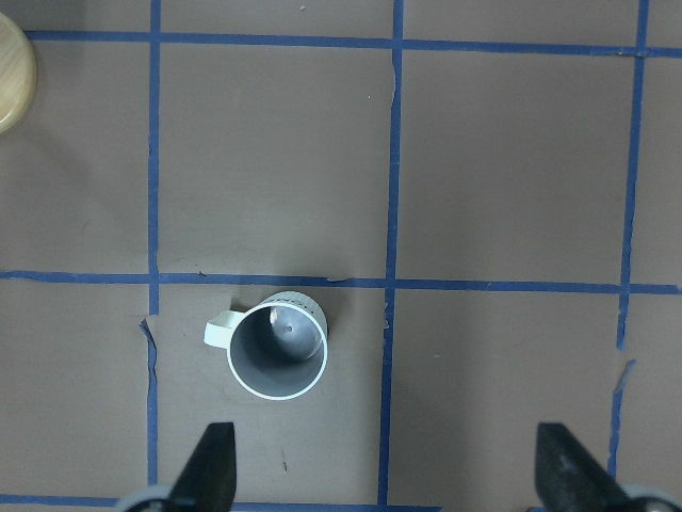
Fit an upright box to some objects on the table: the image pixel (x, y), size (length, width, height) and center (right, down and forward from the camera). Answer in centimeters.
1. white mug: [276, 349], [9.7, 8.4, 8.5], [-5.7, 8.0, 45.7] cm

